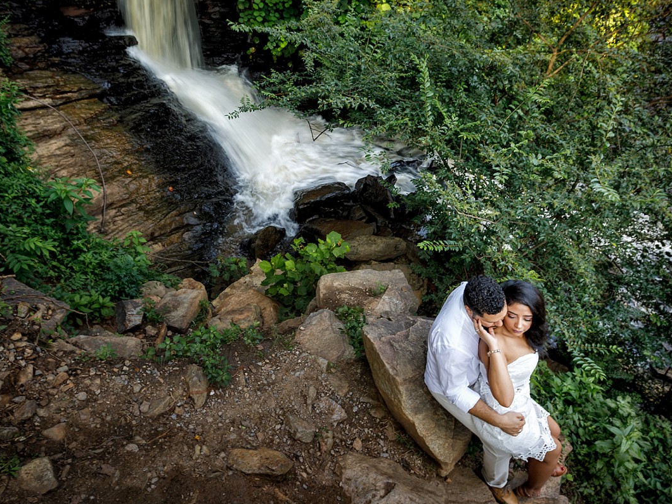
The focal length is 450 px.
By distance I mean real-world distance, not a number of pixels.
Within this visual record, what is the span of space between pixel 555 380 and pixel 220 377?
255 centimetres

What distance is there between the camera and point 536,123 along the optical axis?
4.00 metres

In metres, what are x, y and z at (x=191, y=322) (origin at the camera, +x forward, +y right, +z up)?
(4.35, -1.43, -0.68)

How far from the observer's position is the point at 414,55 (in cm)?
424

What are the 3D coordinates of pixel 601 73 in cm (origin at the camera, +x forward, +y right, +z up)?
(419, 246, 167)

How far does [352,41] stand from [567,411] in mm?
4085

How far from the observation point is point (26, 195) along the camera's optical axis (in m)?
4.39

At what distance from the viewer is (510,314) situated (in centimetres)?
268

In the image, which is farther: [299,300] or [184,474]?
[299,300]

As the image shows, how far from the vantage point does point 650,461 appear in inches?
135

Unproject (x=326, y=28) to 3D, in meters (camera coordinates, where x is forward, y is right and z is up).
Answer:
(5.18, -0.13, 2.68)

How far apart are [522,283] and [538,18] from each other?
3.40 m

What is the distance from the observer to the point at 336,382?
359 cm

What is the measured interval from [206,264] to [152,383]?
8.96 feet

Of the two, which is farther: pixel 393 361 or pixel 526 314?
pixel 393 361

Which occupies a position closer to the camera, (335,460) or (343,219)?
(335,460)

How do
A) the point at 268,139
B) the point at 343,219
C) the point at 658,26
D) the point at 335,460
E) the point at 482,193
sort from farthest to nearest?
the point at 268,139 → the point at 343,219 → the point at 658,26 → the point at 482,193 → the point at 335,460

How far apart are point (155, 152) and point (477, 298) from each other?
5.68 m

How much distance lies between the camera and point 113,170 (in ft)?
19.7

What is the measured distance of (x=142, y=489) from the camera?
283 cm

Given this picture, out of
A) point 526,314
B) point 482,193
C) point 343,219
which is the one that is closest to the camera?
point 526,314

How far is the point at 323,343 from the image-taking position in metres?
3.83

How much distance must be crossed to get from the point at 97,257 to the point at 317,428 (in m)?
2.96
